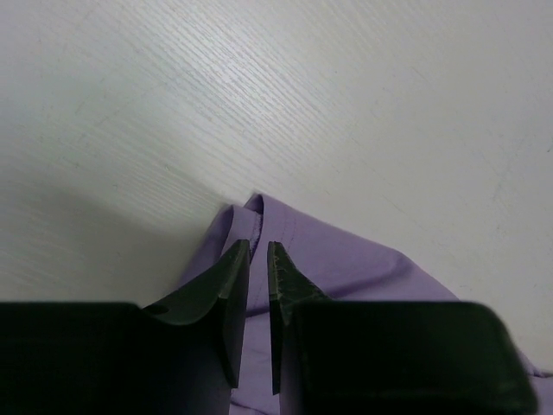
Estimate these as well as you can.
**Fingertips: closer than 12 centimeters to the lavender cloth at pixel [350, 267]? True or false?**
true

